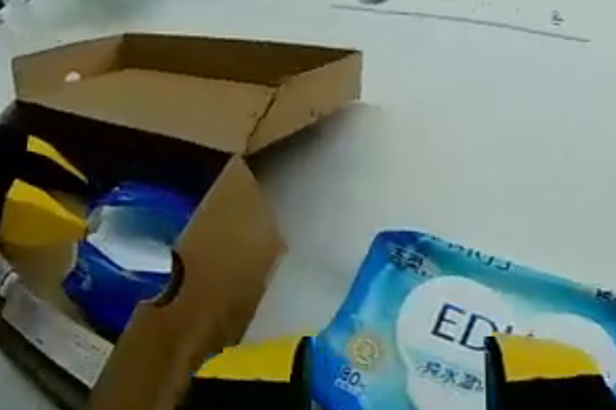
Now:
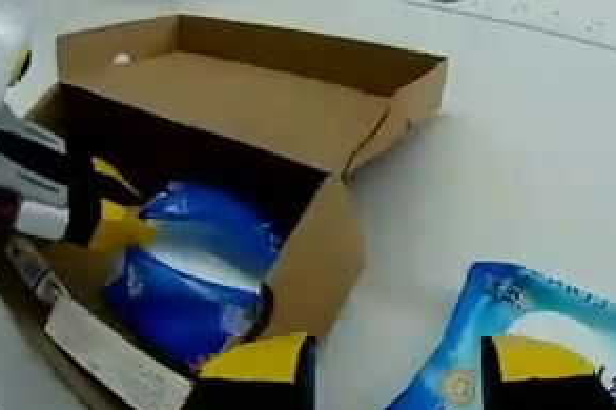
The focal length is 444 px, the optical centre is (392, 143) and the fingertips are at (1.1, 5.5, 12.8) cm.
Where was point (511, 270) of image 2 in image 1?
[413, 237]
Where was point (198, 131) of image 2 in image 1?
[132, 130]
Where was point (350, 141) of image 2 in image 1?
[249, 125]
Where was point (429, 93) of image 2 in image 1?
[343, 84]
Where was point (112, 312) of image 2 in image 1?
[69, 304]
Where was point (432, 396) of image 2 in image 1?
[336, 357]
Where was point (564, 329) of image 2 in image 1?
[469, 292]
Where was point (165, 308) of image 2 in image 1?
[111, 296]
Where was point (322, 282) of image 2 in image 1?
[235, 255]
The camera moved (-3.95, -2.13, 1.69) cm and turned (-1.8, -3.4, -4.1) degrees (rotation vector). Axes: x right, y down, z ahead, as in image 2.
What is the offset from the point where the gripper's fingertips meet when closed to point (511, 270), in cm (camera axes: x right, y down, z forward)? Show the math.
In image 1: (413, 237)
Lens distortion: too large to triangulate
Depth ≈ 21.2 cm
Right of the camera ≈ 6.0 cm
Down from the camera ≈ 6.4 cm
From the fingertips = (right, down, depth) − fingertips = (6.0, 6.4, 21.2) − (1.1, 5.5, 12.8) = (4.9, 0.9, 8.4) cm
Would the fingertips close on that exact spot? no
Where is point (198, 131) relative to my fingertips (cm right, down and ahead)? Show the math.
In image 1: (132, 130)
Lens distortion: too large to triangulate
Depth ≈ 24.2 cm
Right of the camera ≈ -11.4 cm
Down from the camera ≈ -0.7 cm
From the fingertips = (right, down, depth) − fingertips = (-11.4, -0.7, 24.2) − (1.1, 5.5, 12.8) = (-12.5, -6.2, 11.4) cm
Would the fingertips close on that exact spot? no
